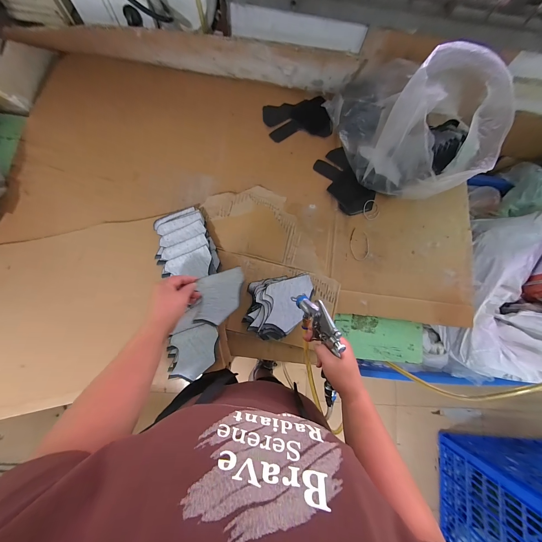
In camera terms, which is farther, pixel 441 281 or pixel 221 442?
pixel 441 281

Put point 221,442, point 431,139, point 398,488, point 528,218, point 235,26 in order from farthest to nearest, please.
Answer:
1. point 528,218
2. point 235,26
3. point 431,139
4. point 398,488
5. point 221,442

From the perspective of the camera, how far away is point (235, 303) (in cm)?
51.4

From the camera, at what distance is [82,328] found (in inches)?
22.35

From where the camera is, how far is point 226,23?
1.840 feet

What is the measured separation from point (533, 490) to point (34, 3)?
207.4 centimetres

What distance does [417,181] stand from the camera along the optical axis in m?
0.57

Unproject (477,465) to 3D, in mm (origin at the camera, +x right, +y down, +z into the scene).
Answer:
(920, 871, 1046)

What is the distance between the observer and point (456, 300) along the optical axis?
57.9cm

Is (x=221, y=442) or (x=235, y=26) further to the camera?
(x=235, y=26)

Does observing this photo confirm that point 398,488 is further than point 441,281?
No

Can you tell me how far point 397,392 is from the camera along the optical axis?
1312 millimetres

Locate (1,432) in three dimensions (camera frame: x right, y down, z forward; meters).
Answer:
(-1.323, 0.794, 1.148)

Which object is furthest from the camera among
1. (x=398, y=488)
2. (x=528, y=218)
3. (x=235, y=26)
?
(x=528, y=218)

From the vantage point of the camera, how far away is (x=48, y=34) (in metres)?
0.51

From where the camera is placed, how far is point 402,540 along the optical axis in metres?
0.20

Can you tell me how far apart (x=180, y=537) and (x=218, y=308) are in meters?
0.36

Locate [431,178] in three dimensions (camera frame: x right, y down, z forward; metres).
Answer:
(0.379, -0.217, 0.552)

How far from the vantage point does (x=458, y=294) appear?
0.58 m

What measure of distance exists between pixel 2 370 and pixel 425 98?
106.2cm

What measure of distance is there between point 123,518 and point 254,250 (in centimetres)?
47.3

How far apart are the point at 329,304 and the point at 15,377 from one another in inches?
27.75

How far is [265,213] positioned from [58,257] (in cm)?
49.8
